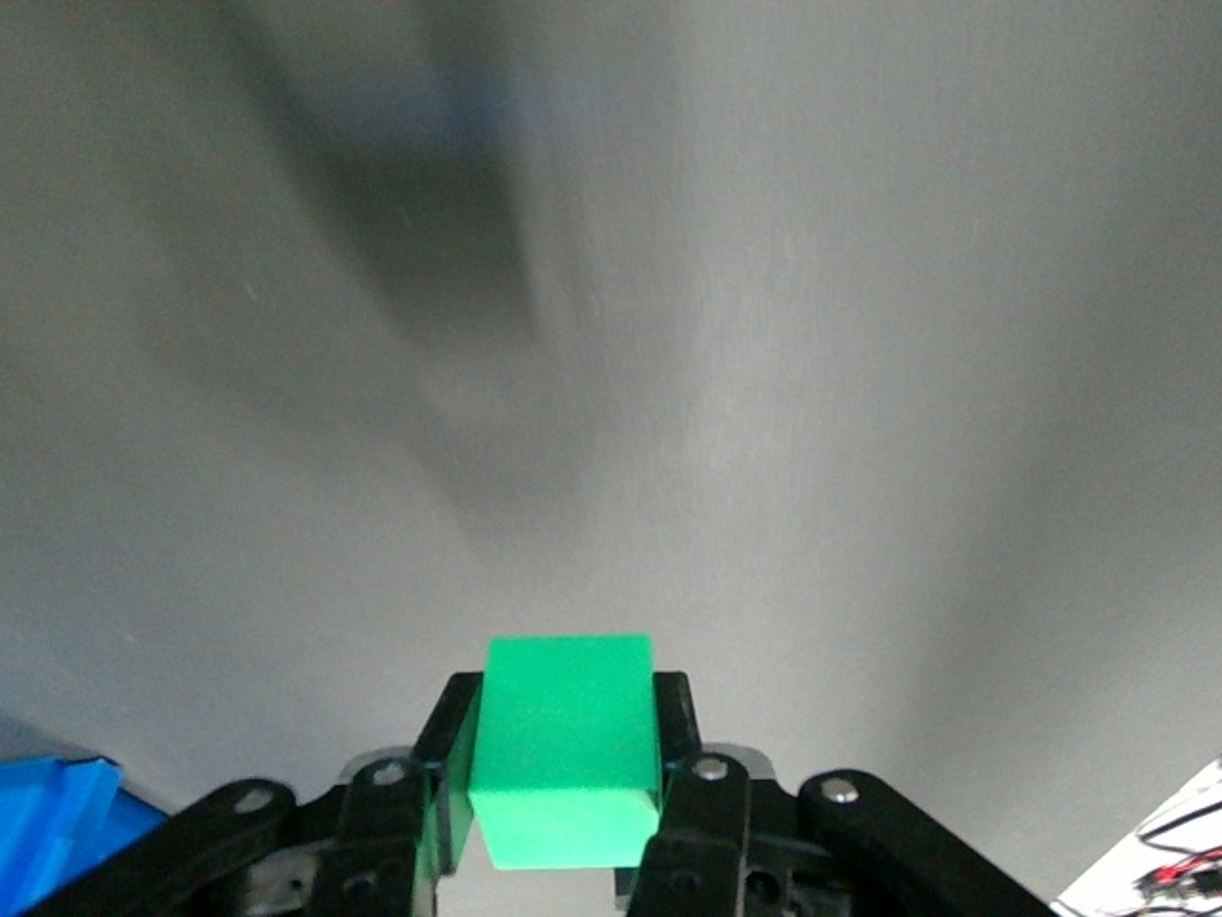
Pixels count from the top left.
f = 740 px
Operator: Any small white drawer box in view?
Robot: no
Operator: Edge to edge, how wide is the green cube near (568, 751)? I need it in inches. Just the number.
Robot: 1.3
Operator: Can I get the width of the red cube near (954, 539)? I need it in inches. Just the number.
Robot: red cube not found
